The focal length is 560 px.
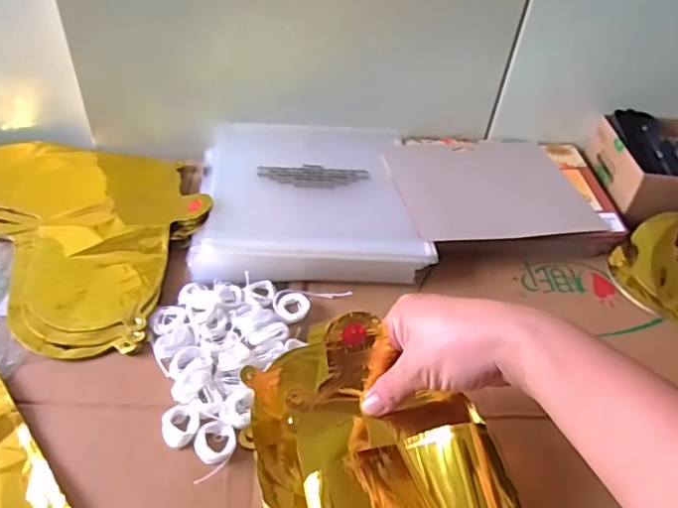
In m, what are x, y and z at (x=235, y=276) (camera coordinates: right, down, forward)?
(-0.092, 0.020, 0.495)

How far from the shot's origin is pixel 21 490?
34.6 cm

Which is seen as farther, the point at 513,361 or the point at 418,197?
the point at 418,197

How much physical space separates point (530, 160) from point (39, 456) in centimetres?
56.6

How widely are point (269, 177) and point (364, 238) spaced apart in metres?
0.133

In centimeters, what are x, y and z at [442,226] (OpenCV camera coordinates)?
(10.2, -2.7, 55.7)

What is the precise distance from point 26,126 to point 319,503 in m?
0.587

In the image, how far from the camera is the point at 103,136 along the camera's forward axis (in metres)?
0.640

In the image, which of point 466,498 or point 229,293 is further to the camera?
point 229,293

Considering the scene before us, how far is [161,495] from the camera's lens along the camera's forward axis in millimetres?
367

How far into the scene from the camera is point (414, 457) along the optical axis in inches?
14.26

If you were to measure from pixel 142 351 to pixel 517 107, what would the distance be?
0.557 m

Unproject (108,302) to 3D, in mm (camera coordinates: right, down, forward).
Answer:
(-194, 41, 466)

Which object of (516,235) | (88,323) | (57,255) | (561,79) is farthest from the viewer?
(561,79)

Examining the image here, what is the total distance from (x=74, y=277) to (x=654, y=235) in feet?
1.837

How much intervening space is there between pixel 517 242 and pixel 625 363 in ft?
0.957

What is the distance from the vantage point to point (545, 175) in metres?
0.637

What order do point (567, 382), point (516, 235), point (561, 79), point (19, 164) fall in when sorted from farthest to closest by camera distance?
point (561, 79), point (19, 164), point (516, 235), point (567, 382)

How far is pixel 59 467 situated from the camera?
1.222ft

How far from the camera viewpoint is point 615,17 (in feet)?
2.229

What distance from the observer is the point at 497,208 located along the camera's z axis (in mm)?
592

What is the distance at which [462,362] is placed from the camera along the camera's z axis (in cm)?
32.7

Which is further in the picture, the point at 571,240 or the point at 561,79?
the point at 561,79
